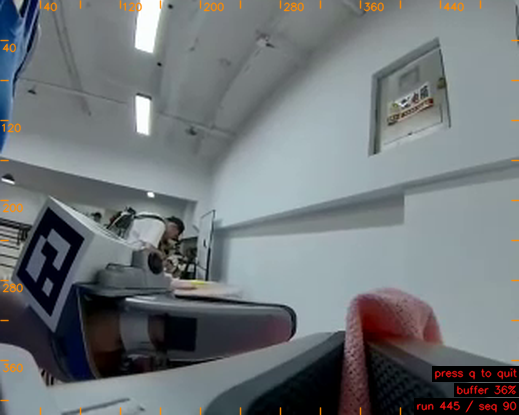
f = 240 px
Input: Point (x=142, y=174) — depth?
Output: Estimated at 15.8 feet.
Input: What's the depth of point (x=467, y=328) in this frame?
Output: 1.8 feet or so.
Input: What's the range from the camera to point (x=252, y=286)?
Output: The camera is 8.6 feet from point (x=252, y=286).
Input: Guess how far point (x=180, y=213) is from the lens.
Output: It's about 17.6 feet away.
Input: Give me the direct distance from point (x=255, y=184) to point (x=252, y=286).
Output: It's about 3.6 feet.
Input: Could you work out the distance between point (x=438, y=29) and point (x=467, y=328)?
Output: Looks like 4.5 feet.
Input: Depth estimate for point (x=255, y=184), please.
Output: That's 8.7 feet.
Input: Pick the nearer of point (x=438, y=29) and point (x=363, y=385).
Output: Point (x=363, y=385), by the look of it.
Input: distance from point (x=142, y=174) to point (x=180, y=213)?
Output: My estimate is 3.6 feet.
